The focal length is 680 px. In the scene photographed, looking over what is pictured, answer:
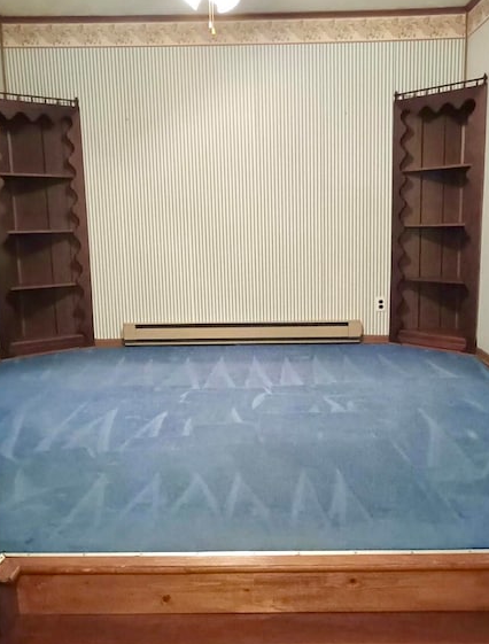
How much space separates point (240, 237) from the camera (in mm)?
5512

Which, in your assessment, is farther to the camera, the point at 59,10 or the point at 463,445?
the point at 59,10

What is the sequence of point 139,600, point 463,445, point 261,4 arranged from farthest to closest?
point 261,4
point 463,445
point 139,600

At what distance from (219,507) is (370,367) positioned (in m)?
2.42

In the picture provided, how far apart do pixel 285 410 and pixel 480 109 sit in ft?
8.94

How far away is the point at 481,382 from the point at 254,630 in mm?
2619

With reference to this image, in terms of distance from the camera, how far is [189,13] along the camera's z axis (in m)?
5.24

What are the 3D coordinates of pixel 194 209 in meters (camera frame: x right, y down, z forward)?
(-0.40, -0.90, 5.49)

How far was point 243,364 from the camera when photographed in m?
4.71

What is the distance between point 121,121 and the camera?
17.7 ft

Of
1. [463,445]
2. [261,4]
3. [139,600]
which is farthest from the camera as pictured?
[261,4]

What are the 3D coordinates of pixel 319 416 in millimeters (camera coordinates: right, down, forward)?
(380, 477, 3385)

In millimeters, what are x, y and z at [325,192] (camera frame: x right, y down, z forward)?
(646, -1027, 5427)

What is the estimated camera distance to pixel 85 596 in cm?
198

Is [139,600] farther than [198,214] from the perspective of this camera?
No

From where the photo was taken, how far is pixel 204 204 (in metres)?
5.48

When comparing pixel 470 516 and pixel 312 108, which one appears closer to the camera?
pixel 470 516

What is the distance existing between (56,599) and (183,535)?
0.42 m

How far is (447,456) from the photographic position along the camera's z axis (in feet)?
9.10

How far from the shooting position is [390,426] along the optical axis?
10.4 ft

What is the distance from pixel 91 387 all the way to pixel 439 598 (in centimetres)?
272

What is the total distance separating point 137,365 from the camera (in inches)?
188

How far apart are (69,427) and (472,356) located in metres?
2.96
